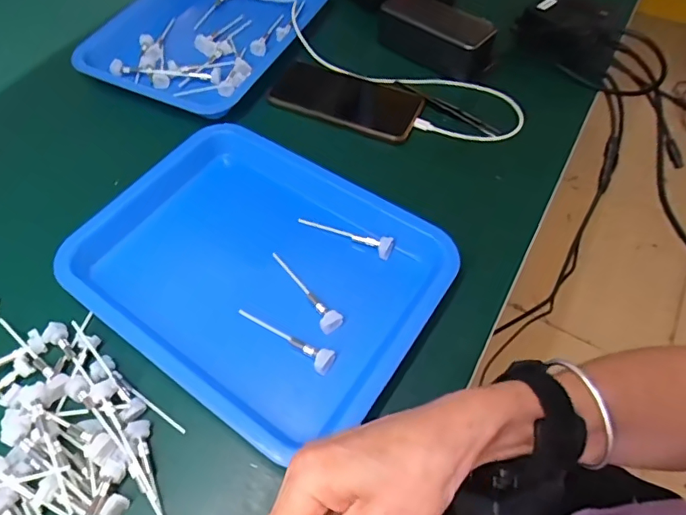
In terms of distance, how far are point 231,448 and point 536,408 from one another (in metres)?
0.204

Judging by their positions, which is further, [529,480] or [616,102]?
[616,102]

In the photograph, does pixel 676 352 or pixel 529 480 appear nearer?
pixel 529 480

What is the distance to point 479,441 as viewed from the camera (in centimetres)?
25.6

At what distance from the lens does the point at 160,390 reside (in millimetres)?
377

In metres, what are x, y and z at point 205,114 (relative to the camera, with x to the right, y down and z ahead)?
(-0.146, -0.152, 0.514)

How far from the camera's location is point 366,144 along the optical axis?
529 mm

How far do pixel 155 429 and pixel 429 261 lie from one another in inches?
9.74

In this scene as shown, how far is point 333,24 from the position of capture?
0.674m

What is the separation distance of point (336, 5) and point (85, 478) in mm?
624

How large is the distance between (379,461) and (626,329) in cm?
132.9

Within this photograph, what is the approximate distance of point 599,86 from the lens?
594 mm

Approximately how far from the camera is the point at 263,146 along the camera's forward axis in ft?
1.576

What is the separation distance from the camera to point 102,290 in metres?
0.418

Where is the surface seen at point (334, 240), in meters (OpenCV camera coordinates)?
(-0.008, -0.016, 0.466)

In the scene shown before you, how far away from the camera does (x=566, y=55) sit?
582mm

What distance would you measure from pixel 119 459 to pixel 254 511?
0.314ft

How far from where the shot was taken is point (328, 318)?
400 mm

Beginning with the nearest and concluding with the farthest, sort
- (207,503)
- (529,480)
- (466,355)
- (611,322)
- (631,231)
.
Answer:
(529,480) < (207,503) < (466,355) < (611,322) < (631,231)

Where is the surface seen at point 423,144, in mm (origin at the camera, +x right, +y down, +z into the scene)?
(83, -120, 530)

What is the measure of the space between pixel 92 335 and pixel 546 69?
0.549m

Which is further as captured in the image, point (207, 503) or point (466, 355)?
point (466, 355)

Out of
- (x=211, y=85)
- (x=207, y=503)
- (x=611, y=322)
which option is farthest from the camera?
(x=611, y=322)
